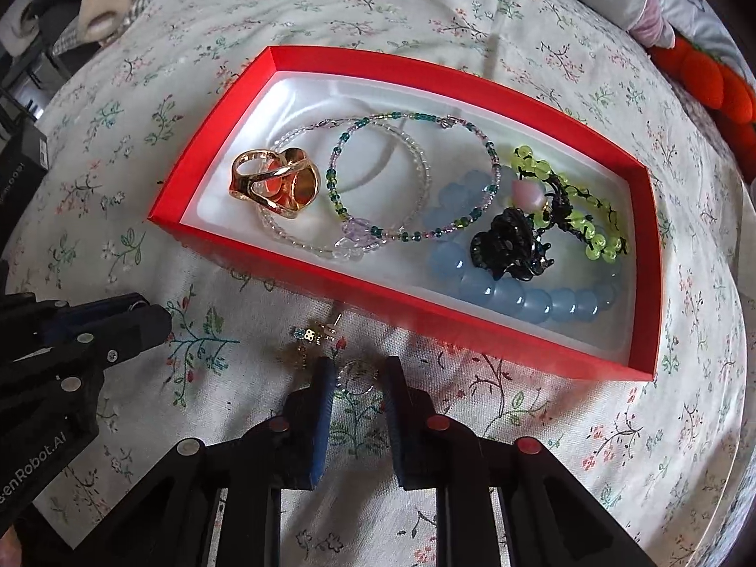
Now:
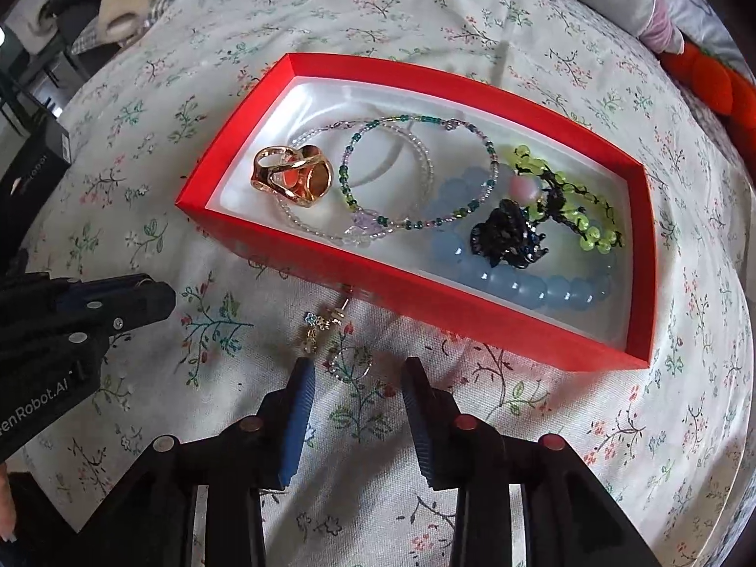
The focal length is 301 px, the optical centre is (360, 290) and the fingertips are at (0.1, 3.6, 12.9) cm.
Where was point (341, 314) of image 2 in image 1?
[332, 329]
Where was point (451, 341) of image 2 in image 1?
[448, 354]
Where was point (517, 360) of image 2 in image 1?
[516, 370]
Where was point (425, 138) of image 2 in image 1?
[420, 137]
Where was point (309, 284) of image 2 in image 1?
[296, 296]
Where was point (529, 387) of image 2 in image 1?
[528, 396]
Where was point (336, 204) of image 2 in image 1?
[325, 212]
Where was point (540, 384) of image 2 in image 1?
[540, 393]
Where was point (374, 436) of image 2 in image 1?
[371, 452]
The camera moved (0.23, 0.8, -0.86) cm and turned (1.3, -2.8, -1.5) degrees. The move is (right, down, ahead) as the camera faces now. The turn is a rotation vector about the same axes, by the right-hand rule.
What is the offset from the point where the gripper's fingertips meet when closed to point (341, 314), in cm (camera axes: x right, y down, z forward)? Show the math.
Match in image 1: (332, 329)
Lens distortion: small
With the camera's turn undone = (332, 329) rotated by (-1.3, 2.8, 1.5) degrees = (346, 335)
Disparity in y = 335 − 314 = 21 px
Pixels from centre = 335 − 290 = 45 px
Depth = (focal length × move down − pixels from centre × move ahead) ÷ disparity = (301 × 0.8 − 45 × (-0.86)) ÷ 21 = (240.8 − (-38.7)) ÷ 21 = 279.5 ÷ 21 = 13.3 cm
Right of the camera = (x − centre x) × depth ÷ focal length = (341 − 360) × 13.3 ÷ 301 = -0.8 cm
Down from the camera = (y − centre y) × depth ÷ focal length = (314 − 290) × 13.3 ÷ 301 = 1.1 cm
From the fingertips = (right, down, depth) − fingertips = (-0.8, 1.1, 13.3) − (0.1, 3.6, 12.9) = (-0.9, -2.5, 0.4) cm
Between the fingers? no
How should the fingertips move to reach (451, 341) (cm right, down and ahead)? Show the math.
Match in image 1: (448, 354)
Lens distortion: small
With the camera's turn undone = (448, 354) rotated by (-1.3, 2.8, 1.5) degrees = (463, 365)
Disparity in y = 365 − 341 = 24 px
Pixels from centre = 365 − 290 = 75 px
Depth = (focal length × move down − pixels from centre × move ahead) ÷ disparity = (301 × 0.8 − 75 × (-0.86)) ÷ 24 = (240.8 − (-64.5)) ÷ 24 = 305.3 ÷ 24 = 12.7 cm
Right of the camera ≈ 4.1 cm
Down from the camera ≈ 2.3 cm
From the fingertips = (right, down, depth) − fingertips = (4.1, 2.3, 12.7) − (0.1, 3.6, 12.9) = (4.0, -1.3, -0.2) cm
Between the fingers? maybe
